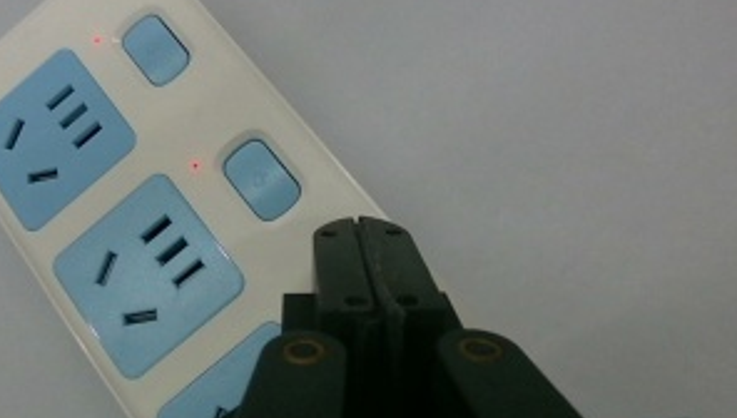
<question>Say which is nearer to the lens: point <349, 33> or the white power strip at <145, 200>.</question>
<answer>Closer: the white power strip at <145, 200></answer>
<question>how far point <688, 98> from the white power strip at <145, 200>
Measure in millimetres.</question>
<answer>It's about 135 mm.</answer>
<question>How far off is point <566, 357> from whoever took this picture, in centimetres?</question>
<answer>Approximately 13.4 cm.</answer>
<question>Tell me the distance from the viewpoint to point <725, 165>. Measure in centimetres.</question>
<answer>Looks like 14.1 cm.</answer>
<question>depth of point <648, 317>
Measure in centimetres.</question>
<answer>13.5 cm from the camera.</answer>
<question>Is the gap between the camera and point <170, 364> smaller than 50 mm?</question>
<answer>no</answer>
